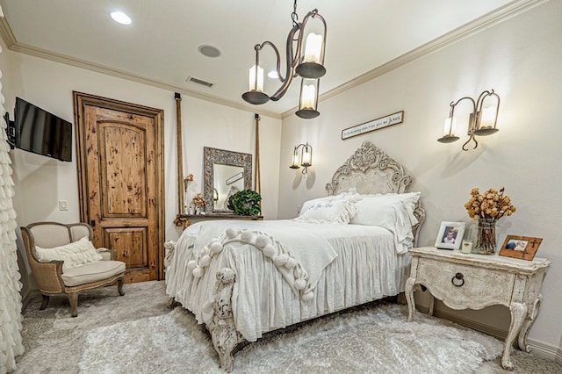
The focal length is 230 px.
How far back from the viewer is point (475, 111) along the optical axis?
2.06 meters

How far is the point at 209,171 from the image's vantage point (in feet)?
12.2

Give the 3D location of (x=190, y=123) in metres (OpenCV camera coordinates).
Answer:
(-1.41, -0.99, 3.62)

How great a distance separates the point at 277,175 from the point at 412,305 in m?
3.05

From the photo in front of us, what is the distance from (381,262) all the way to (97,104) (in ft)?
12.5

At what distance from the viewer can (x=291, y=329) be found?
186 cm

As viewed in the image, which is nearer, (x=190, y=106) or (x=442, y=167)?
(x=442, y=167)

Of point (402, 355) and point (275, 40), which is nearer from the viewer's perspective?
point (402, 355)

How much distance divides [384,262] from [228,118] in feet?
10.5

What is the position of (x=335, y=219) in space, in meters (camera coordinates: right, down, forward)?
(0.60, 0.36, 2.54)

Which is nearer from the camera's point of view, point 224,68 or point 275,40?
point 275,40

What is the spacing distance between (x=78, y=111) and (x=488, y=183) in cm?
444

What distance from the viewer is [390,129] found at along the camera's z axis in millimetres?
2785

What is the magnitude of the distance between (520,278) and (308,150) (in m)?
2.84

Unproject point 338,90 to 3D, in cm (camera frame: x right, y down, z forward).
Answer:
(84, -141, 341)

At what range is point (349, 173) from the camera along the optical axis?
125 inches

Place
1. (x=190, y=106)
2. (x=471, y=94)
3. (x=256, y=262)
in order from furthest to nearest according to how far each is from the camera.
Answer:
(x=190, y=106) → (x=471, y=94) → (x=256, y=262)

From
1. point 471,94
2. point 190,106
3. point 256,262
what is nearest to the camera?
point 256,262

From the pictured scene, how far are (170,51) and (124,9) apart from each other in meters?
0.61

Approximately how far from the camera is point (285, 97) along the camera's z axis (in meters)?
3.75

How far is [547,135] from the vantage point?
175 cm

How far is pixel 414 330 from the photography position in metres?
1.90

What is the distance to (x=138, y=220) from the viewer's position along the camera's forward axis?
10.5ft
